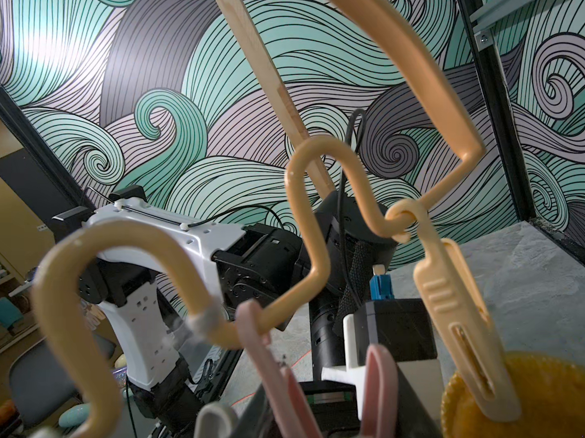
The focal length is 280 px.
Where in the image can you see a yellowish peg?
(458, 325)

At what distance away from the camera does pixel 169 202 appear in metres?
0.836

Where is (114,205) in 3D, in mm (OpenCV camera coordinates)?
(-218, -16, 382)

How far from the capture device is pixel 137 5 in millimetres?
649

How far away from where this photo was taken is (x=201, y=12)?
2.017 ft

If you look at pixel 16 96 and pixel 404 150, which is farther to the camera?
pixel 16 96

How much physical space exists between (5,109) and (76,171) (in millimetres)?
182

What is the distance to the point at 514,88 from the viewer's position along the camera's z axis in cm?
47.4

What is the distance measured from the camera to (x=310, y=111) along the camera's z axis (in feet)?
2.056

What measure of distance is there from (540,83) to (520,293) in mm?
333

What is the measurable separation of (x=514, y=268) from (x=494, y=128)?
28.7 cm

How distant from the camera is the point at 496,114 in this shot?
20.18 inches

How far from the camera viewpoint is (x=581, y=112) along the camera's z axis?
1.136 feet

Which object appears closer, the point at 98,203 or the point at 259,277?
the point at 259,277

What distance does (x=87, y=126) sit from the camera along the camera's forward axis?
81.0 cm

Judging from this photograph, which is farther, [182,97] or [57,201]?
[57,201]

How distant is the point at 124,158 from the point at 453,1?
2.803 feet

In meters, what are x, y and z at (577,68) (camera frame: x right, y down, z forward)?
(0.397, -0.197, 0.329)

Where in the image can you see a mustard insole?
(548, 414)
